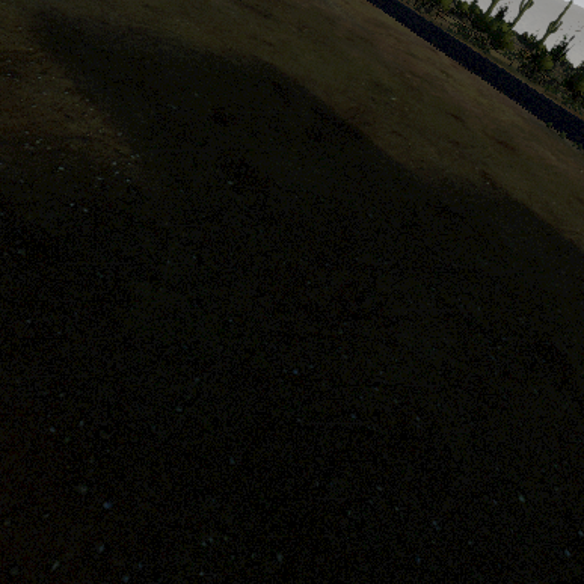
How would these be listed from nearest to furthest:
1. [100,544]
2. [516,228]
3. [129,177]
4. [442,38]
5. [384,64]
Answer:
[100,544] → [129,177] → [516,228] → [384,64] → [442,38]

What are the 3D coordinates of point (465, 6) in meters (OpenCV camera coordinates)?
(21.81, -35.75, 55.55)

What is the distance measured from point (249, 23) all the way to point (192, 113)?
7096mm

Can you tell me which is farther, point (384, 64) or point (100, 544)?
point (384, 64)

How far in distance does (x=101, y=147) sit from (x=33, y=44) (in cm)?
271

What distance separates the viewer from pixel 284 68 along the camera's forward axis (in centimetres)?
1102

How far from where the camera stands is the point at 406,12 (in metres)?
29.3

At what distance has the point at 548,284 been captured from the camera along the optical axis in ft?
27.2

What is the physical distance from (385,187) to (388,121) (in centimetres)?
374

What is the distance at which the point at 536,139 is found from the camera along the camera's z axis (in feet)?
54.6

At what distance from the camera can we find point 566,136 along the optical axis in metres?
19.1

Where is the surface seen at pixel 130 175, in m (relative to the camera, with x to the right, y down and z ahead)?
(-1.86, -1.37, 5.44)

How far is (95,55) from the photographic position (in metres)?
7.30

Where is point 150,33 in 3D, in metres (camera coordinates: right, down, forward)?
(-2.82, -5.15, 8.93)

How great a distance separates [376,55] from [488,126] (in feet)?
15.6

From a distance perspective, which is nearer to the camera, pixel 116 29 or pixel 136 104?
pixel 136 104

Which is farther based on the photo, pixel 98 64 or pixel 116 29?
pixel 116 29

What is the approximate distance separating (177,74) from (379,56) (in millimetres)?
10898

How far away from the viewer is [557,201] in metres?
12.2

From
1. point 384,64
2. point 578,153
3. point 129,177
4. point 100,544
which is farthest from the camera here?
point 578,153

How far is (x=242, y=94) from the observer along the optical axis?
28.9 feet

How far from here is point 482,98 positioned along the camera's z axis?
18.1m

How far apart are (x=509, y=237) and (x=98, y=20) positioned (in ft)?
28.7
